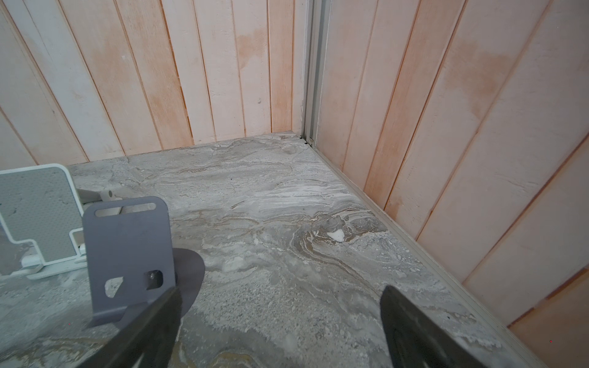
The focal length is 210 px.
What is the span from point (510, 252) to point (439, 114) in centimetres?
15.7

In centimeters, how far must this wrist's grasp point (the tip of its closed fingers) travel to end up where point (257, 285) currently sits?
13.0

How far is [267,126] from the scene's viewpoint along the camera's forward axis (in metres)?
0.512

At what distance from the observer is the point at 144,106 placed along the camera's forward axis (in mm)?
406

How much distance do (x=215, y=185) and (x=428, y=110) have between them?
0.323m

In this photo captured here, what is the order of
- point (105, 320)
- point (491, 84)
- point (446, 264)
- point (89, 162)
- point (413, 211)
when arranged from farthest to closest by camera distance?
point (89, 162) > point (413, 211) > point (446, 264) > point (491, 84) > point (105, 320)

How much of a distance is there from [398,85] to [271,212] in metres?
0.254

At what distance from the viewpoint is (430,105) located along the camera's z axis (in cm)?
26.3

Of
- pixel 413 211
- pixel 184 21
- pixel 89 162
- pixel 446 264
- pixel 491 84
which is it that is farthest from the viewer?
pixel 89 162

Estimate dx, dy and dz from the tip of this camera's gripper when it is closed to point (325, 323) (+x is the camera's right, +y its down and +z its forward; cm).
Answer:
(4.2, 7.1, 9.0)

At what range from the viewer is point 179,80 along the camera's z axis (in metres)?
0.406

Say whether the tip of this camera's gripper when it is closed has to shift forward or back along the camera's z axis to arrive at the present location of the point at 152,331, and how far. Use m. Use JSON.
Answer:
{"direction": "back", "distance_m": 0.021}

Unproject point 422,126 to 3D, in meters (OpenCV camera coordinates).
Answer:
(0.193, -0.068, 0.277)

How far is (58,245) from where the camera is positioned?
8.55 inches

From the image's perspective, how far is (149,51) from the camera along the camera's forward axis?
14.54 inches

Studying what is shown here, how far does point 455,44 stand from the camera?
227 millimetres

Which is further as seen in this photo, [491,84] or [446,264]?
[446,264]

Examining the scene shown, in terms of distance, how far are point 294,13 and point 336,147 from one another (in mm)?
270

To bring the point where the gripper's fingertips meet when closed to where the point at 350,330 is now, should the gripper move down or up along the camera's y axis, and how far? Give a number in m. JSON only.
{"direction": "down", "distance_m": 0.073}

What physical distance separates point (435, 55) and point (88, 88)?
1.772ft

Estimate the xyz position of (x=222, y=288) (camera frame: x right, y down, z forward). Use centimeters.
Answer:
(-5.8, 10.3, 21.0)

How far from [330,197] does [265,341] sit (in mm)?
199

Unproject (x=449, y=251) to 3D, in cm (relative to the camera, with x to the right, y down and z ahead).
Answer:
(22.4, 8.8, 27.1)

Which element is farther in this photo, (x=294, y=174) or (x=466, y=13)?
(x=294, y=174)

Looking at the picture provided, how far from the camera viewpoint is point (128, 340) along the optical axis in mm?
64

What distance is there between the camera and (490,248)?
228 millimetres

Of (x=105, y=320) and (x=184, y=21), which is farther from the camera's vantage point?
(x=184, y=21)
